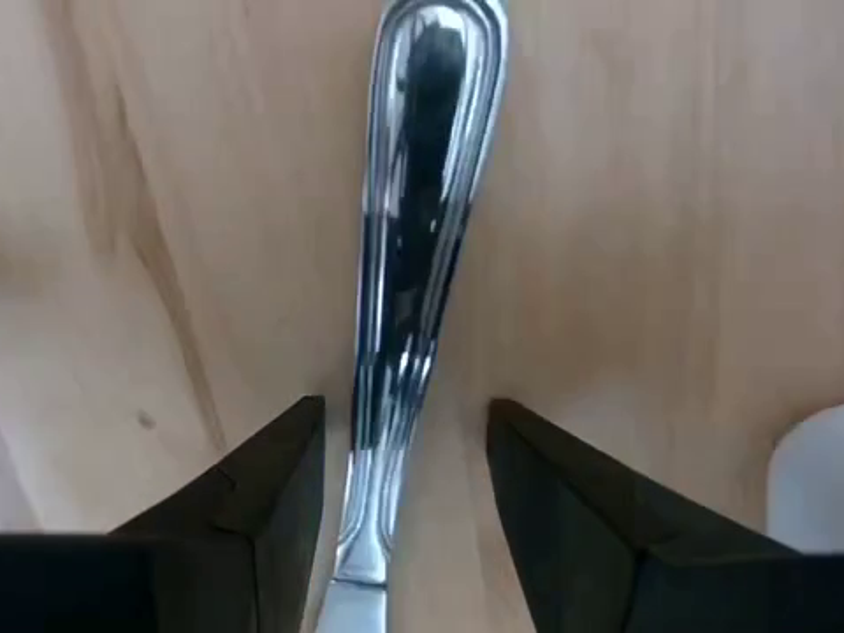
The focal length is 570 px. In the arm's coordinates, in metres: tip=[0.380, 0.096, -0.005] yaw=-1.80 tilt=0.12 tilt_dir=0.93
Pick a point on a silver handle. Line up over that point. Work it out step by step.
Silver handle: at (442, 36)
Going straight down, the gripper lands at: (408, 419)
Offset right in the picture ≈ 0.003 m
Offset up in the picture ≈ 0.065 m
Picture right, in the arm's axes = (cos(yaw), sin(yaw)) = (cos(-1.80), sin(-1.80)) = (-0.227, -0.974)
Picture up, in the arm's axes = (-sin(yaw), cos(yaw)) = (0.974, -0.227)
Move = offset right × picture right + offset up × picture up = 0.003 × (-0.227, -0.974) + 0.065 × (0.974, -0.227) = (0.063, -0.018) m
Goal = tip + move = (0.380, 0.096) + (0.063, -0.018) = (0.443, 0.078) m
Length of the move = √(0.063² + (-0.018)²) = 0.066 m
Lined up before moving (within 0.02 m)? 0.066 ≥ 0.02, so no
